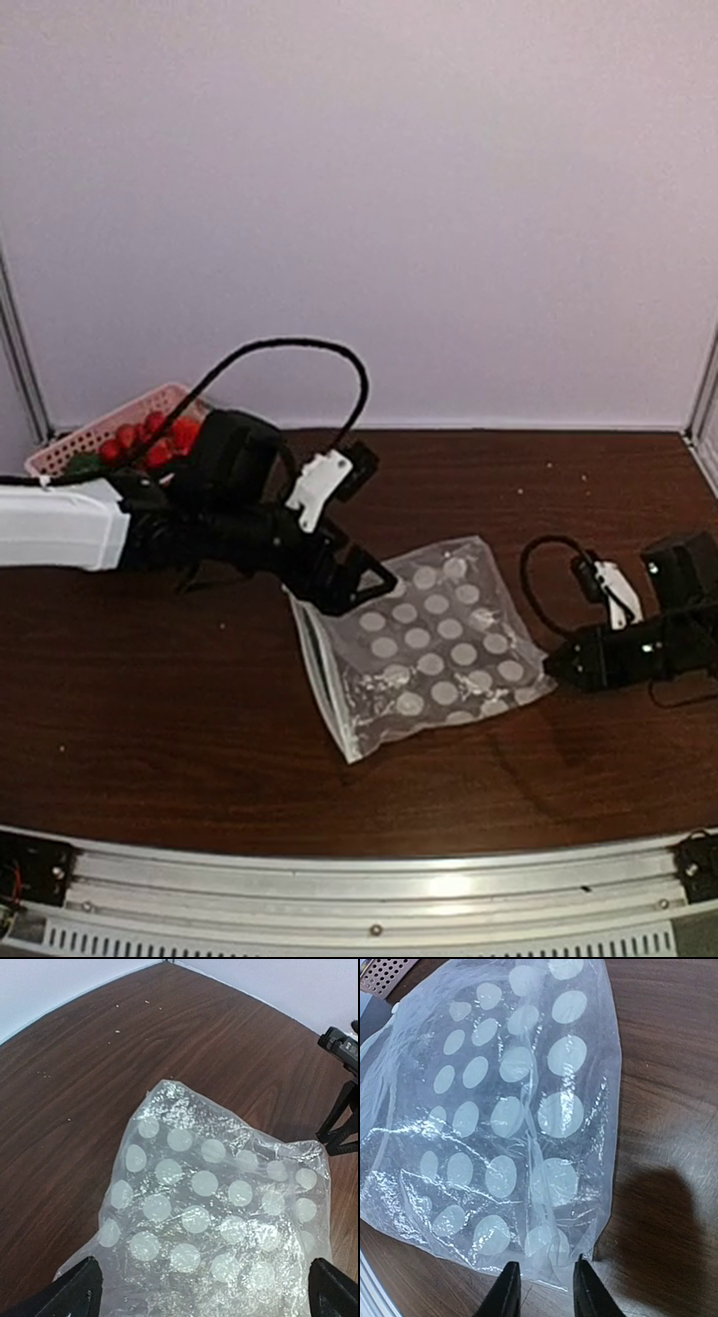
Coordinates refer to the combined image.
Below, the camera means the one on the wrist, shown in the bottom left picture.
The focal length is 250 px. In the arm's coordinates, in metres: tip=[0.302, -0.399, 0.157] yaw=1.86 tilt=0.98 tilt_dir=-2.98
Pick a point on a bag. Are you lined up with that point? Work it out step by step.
Bag: pixel (212, 1213)
Spot straight below the gripper: (176, 1278)
Error right in the image ≈ 0.035 m
Error up in the image ≈ 0.068 m
Image right, in the arm's axes = (cos(yaw), sin(yaw)) = (cos(1.86), sin(1.86)) = (-0.285, 0.958)
Image up, in the arm's axes = (-sin(yaw), cos(yaw)) = (-0.958, -0.285)
Move = error right × image right + error up × image up = 0.035 × (-0.285, 0.958) + 0.068 × (-0.958, -0.285) = (-0.075, 0.014) m
New position = tip + move = (0.302, -0.399) + (-0.075, 0.014) = (0.227, -0.385) m
Distance to move = √((-0.075)² + 0.014²) = 0.076 m
Lined up (within 0.02 m)? 0.076 ≥ 0.02, so no
